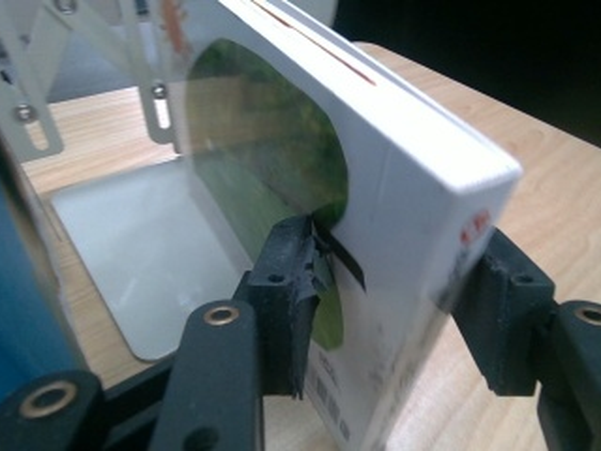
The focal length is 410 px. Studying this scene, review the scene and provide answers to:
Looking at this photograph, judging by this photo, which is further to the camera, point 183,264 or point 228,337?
point 183,264

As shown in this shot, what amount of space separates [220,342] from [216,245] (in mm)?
161

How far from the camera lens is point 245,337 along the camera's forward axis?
0.064 metres

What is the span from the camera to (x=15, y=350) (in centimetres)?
9.3

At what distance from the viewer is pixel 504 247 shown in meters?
0.079

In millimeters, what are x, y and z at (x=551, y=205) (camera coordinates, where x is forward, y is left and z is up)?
(267, -174, 14)

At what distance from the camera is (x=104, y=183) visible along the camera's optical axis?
0.258 m

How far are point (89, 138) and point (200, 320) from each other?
27.3cm

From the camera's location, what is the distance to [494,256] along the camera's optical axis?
0.076 metres

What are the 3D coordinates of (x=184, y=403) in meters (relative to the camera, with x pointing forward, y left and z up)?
(0.052, 0.014, -0.022)

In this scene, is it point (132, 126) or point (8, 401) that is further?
point (132, 126)

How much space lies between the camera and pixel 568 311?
0.065 metres

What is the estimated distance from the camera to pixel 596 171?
30.2cm

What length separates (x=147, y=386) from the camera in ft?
0.214

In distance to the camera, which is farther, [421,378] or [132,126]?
[132,126]

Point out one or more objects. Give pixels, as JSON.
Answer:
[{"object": "white book", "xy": [410, 170]}]

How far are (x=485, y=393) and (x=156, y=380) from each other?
0.495ft

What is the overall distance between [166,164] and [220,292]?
0.115 metres
